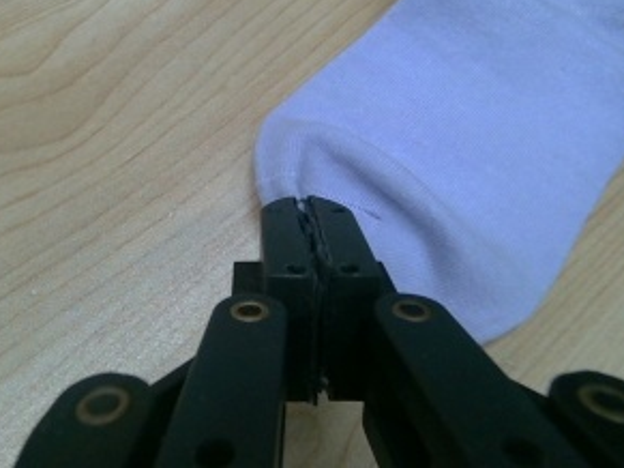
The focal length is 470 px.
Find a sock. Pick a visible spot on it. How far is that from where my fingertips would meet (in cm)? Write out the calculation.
Where the fingertips would meet: at (292, 241), depth ≈ 11.4 cm
Sock: at (462, 129), depth ≈ 13.3 cm
Forward = object depth - fingertip depth = 13.3 - 11.4 = 1.9 cm
Right of the fingertips ≈ 5.0 cm
Down from the fingertips ≈ -3.1 cm
Distance = √(forward² + right² + down²) = √(1.9² + 5.0² + (-3.1)²) = 6.2 cm
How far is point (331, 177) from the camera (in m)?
0.107
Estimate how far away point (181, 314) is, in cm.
10.8
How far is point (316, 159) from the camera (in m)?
0.108
